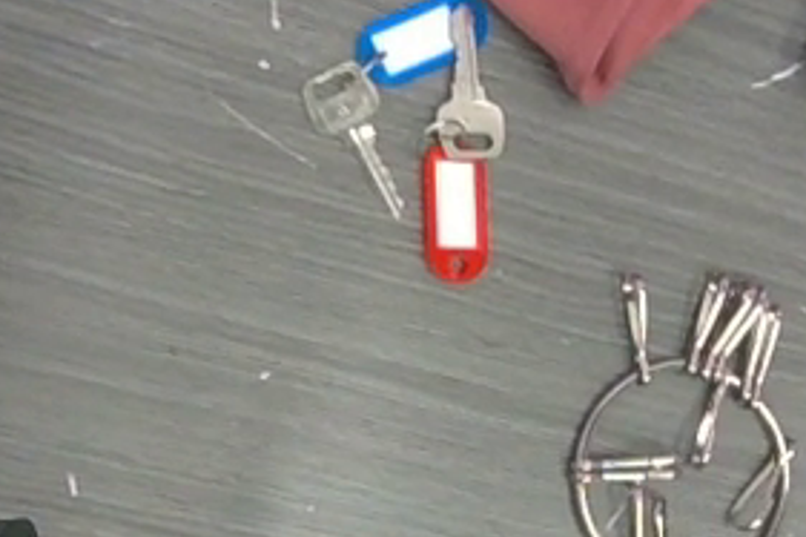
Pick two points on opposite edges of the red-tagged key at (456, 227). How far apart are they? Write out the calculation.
Physical size ≈ 4.0 cm
Opposite edges: (456, 162), (456, 282)
Size in pixels = 282 - 162 = 120 px
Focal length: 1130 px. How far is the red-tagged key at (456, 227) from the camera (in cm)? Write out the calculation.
Depth = focal length × physical size / size in pixels = 1130 × 4.0 / 120 = 37.7 cm
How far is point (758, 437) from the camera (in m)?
0.41
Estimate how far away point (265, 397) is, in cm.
36.5
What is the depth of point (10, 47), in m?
0.35
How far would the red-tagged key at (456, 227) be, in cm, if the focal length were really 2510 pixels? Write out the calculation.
Depth = focal length × physical size / size in pixels = 2510 × 4.0 / 120 = 83.7 cm
